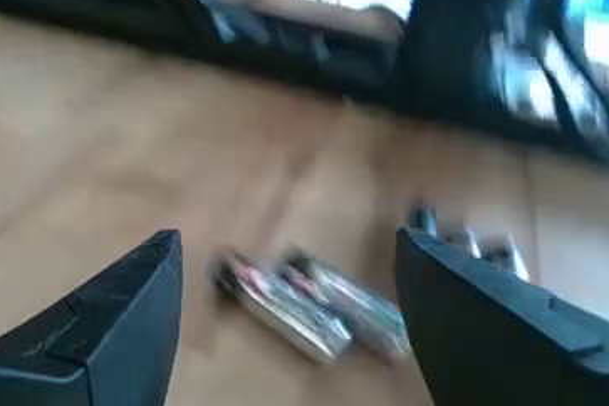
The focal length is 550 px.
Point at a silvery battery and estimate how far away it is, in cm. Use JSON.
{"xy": [307, 324], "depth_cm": 17.0}
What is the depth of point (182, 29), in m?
0.335
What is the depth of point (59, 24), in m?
0.369
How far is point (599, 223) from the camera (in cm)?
23.7
